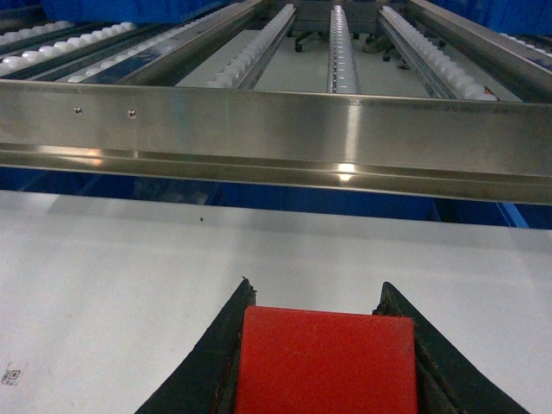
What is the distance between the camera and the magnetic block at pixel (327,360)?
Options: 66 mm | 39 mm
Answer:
66 mm
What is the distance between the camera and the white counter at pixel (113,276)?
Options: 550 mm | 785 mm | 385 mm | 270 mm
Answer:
385 mm
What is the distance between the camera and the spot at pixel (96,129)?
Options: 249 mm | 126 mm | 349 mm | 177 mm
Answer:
349 mm
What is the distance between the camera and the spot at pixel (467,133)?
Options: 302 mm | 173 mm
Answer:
302 mm
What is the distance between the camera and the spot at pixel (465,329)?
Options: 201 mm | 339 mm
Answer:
339 mm
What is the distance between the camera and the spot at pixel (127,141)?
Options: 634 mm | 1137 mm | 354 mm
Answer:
354 mm
